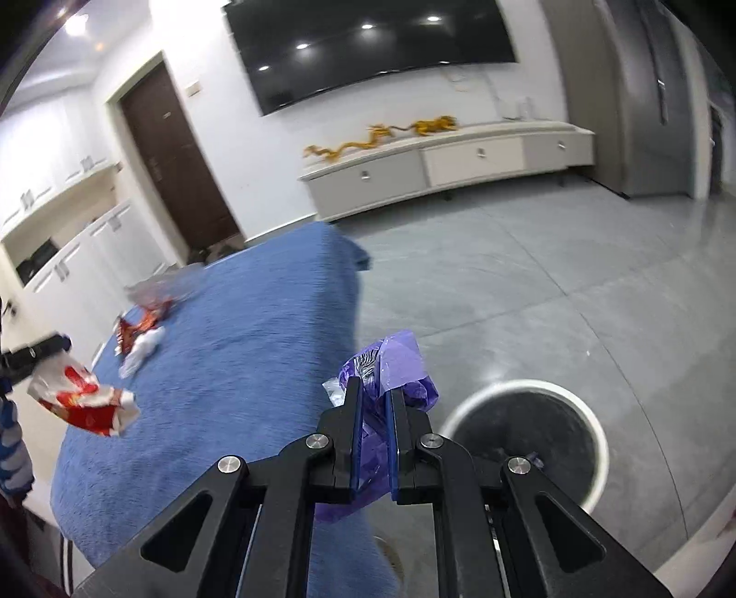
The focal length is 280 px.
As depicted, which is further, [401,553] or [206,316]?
[401,553]

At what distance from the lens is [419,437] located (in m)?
0.067

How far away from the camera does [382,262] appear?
122.2cm

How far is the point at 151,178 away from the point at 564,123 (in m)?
3.406

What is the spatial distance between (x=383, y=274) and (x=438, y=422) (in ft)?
2.228

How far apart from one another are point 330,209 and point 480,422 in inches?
51.60

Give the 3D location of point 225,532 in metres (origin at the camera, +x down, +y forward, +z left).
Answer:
(0.043, 0.038, 0.029)

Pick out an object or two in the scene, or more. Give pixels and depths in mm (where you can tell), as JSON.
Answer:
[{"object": "clear plastic bag", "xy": [161, 288]}, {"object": "white TV cabinet", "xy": [441, 166], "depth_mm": 1296}, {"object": "crumpled purple plastic wrapper", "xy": [391, 363], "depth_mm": 101}, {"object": "round white-rimmed trash bin", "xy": [524, 429], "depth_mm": 403}]

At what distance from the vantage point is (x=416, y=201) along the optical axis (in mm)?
1605

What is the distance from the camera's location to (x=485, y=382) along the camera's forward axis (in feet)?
2.180

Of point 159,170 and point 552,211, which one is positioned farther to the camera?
point 159,170

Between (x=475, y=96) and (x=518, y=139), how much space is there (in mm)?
394

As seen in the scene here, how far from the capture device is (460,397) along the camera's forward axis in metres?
0.657

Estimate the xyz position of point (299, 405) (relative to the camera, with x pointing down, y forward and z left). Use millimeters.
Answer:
(70, 205, 56)

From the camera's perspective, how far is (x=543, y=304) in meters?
0.778

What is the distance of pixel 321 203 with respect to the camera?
1389 mm

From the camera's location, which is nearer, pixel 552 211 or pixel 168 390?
pixel 168 390

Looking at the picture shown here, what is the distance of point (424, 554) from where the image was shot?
1.328 feet
